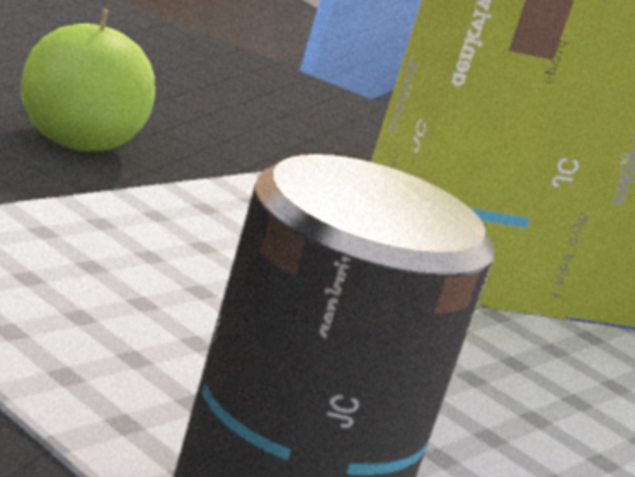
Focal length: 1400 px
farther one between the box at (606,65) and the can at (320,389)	box
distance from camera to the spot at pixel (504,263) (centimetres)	63
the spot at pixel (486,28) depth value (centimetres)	58
